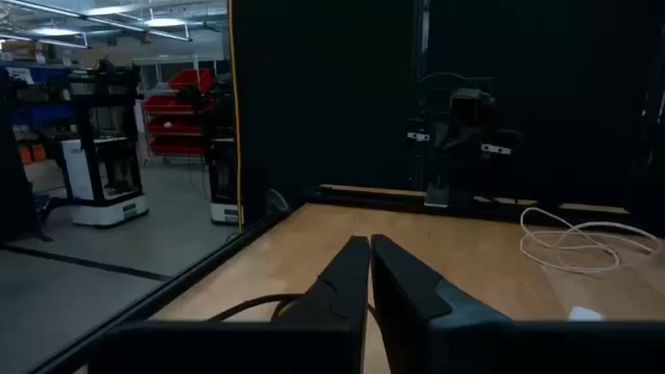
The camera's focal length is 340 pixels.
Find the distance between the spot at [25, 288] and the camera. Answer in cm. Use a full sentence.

The spot at [25, 288] appears at a camera distance of 203.5 centimetres.

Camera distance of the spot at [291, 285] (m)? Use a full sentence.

Along the camera's viewing axis, the spot at [291, 285] is 0.484 metres out.

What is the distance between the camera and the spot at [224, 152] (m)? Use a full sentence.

From the lens, the spot at [224, 152] is about 2.839 metres away.

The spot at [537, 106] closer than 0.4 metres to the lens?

no

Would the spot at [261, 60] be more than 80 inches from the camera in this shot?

no

